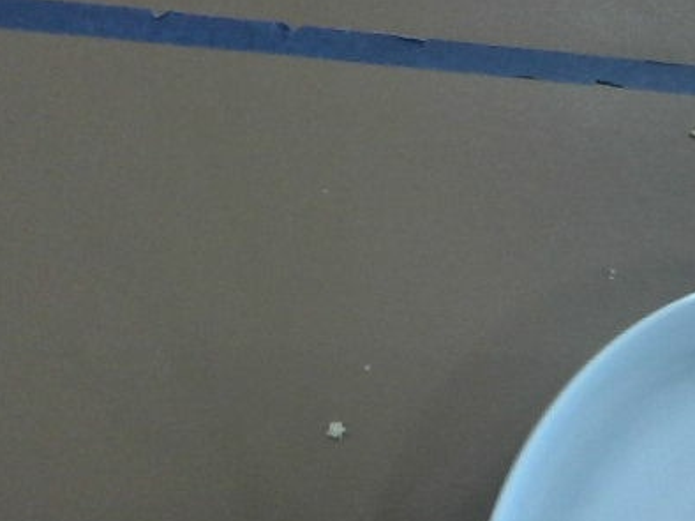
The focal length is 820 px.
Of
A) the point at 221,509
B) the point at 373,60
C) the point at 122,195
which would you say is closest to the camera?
the point at 221,509

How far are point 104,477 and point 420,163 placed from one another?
0.335 ft

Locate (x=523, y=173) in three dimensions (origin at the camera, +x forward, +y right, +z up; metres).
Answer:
(0.210, 0.046, 0.023)

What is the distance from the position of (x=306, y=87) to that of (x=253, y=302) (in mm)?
59

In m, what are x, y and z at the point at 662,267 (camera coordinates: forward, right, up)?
(0.207, 0.081, -0.002)

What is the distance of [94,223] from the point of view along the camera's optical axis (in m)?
0.190

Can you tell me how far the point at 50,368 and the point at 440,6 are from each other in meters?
0.136

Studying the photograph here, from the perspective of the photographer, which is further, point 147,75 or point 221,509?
point 147,75

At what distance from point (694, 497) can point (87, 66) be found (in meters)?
0.174

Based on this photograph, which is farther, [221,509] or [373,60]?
[373,60]

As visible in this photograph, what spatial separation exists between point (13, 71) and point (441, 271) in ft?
0.369

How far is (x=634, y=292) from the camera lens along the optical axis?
0.666ft

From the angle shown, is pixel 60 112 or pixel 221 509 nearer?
pixel 221 509

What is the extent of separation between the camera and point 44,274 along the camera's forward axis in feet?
0.607

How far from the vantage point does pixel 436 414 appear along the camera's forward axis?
186 mm

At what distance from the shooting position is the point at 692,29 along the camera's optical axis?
0.771 ft

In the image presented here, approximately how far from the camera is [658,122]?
8.74 inches

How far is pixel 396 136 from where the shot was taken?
20.9 cm

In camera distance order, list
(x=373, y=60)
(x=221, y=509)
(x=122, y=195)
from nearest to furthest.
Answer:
(x=221, y=509) → (x=122, y=195) → (x=373, y=60)

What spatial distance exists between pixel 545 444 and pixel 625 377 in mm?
24

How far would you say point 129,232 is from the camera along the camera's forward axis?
19.1 centimetres

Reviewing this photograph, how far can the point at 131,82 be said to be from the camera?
0.668 ft

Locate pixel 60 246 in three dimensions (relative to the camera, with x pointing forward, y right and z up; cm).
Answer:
(18.8, -6.3, 0.3)
